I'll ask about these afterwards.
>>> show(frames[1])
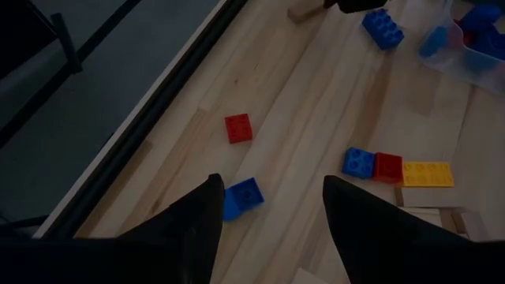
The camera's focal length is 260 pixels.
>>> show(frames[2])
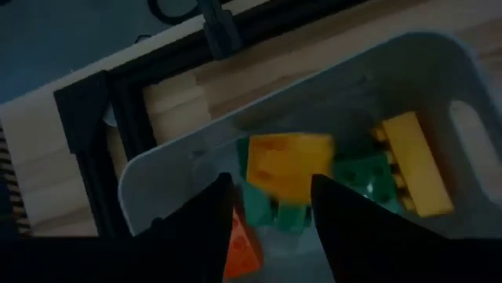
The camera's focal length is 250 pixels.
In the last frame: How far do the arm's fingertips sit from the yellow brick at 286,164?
1.7 in, roughly.

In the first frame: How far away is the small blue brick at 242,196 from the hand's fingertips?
Around 7.5 in to the small blue brick at 242,196.

